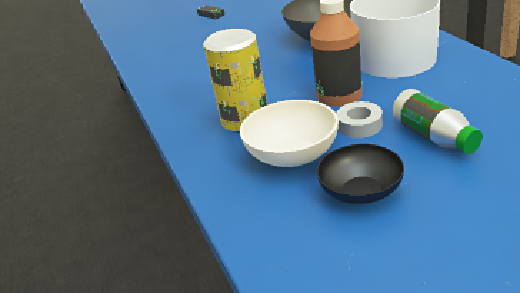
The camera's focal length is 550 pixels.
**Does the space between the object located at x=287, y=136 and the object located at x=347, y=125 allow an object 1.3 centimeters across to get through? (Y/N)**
Y

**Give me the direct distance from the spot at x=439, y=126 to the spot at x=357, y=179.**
~11.2 centimeters

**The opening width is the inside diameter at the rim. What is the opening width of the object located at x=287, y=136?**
~11.1 centimeters

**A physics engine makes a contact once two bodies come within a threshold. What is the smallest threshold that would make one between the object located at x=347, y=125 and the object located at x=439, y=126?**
~1.4 centimeters

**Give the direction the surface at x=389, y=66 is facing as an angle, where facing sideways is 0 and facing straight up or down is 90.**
~3°

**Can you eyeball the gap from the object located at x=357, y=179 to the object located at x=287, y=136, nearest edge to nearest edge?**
~0.8 centimeters

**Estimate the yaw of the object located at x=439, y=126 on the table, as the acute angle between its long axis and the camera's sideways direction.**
~62°

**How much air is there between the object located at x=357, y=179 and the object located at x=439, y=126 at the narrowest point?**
~6.1 centimeters

